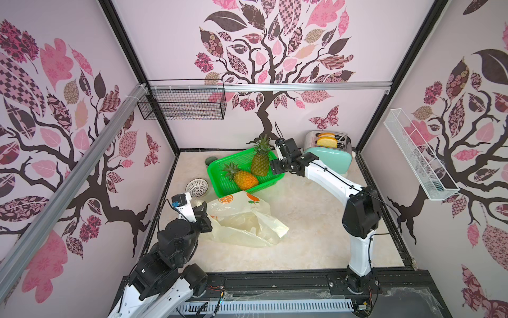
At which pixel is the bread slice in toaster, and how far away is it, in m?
(331, 142), 0.988 m
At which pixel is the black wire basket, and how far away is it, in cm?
(169, 105), 122.6 cm
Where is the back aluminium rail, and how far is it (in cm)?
(222, 87), 92.0 cm
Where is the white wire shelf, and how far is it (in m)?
(401, 128), 0.837 m
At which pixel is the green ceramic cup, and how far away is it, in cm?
(208, 159), 108.9 cm
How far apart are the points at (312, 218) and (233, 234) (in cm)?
41.9
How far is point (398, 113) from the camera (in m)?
0.923
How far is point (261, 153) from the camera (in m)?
1.043
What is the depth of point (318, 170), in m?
0.613
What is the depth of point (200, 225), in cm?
57.7
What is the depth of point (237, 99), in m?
1.020
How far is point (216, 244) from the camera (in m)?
0.865
